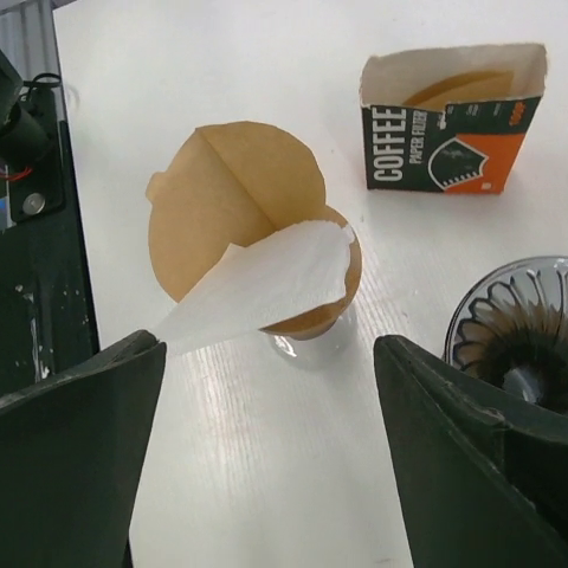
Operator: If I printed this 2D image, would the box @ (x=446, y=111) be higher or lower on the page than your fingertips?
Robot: Higher
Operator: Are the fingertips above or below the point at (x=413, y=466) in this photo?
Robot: Above
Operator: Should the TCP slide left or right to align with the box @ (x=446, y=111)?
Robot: Right
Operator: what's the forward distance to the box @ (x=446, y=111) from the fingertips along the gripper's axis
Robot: 9.9 inches
